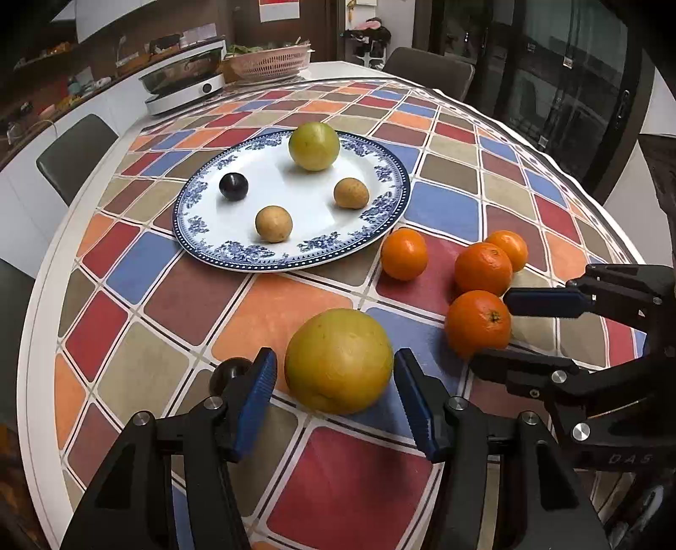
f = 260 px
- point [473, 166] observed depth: 25.9 cm
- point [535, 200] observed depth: 23.2 cm
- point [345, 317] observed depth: 10.7 cm
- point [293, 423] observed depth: 11.9 cm
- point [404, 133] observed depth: 30.3 cm
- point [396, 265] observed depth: 15.0 cm
